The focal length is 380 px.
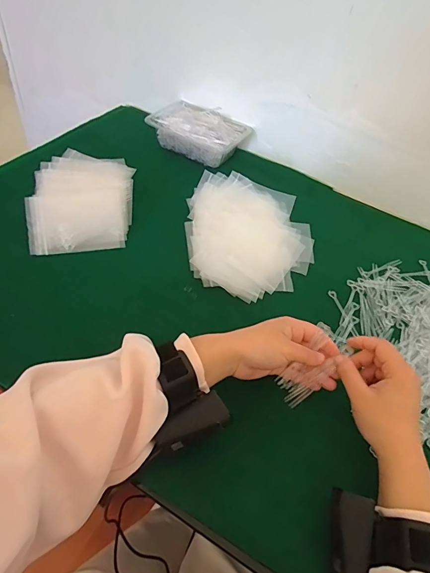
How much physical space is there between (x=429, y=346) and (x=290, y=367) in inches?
7.82

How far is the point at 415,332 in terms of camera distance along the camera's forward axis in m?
0.508

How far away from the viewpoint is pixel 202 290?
0.522 meters

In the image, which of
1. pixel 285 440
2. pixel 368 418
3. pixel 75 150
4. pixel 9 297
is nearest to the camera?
pixel 368 418

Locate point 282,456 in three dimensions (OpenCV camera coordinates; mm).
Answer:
(72, 181, 402)

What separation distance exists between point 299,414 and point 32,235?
0.417 m

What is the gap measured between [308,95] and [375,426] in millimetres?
558

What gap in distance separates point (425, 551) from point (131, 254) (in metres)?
0.459

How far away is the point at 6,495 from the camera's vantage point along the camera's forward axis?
0.263m

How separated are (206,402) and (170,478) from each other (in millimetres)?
103

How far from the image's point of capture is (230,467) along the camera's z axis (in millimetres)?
401

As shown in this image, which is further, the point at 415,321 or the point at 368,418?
the point at 415,321

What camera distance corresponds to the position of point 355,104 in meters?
0.632

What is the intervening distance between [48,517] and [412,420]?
332mm

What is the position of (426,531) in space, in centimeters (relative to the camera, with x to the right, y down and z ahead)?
(16.7, 19.4, 29.9)

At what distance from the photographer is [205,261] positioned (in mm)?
527

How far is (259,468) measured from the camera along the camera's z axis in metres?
0.400

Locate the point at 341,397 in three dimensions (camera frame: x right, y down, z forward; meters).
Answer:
(0.138, 0.120, 0.410)

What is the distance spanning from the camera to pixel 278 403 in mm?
426

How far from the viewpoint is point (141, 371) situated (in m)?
0.343

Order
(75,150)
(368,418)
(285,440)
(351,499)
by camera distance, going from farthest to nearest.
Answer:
(75,150)
(285,440)
(368,418)
(351,499)

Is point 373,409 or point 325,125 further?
point 325,125

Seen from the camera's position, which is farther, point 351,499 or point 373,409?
point 373,409
